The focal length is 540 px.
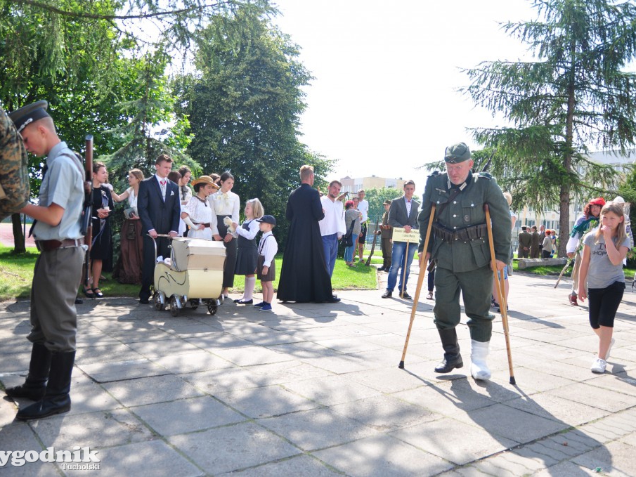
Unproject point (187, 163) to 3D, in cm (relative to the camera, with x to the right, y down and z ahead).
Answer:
(-322, -186, 1360)

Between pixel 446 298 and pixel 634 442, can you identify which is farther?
pixel 446 298

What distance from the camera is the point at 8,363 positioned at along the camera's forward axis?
4.87 meters

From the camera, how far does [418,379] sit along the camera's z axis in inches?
199

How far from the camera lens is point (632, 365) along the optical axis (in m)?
6.10

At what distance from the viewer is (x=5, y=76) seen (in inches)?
382

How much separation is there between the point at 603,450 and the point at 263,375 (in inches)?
108

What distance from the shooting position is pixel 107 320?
704cm

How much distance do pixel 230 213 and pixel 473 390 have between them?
5935 mm

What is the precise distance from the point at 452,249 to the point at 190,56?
577 centimetres

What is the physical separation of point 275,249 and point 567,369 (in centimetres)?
456

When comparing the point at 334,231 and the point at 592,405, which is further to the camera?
the point at 334,231

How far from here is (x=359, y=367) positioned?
212 inches

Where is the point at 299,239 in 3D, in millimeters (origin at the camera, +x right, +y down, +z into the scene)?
(-329, 25, 9513)

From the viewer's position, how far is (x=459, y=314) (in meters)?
5.44

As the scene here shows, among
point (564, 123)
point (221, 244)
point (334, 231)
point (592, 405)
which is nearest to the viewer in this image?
point (592, 405)

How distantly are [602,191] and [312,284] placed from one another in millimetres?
20071

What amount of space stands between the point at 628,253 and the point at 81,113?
17707 millimetres

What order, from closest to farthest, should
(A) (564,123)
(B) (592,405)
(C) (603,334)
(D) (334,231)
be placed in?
1. (B) (592,405)
2. (C) (603,334)
3. (D) (334,231)
4. (A) (564,123)

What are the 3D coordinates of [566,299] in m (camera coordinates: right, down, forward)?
(5.58, 1.38, 12.09)

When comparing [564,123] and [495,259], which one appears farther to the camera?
[564,123]

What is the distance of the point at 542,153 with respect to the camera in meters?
23.2

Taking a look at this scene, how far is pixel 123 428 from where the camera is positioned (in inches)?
139
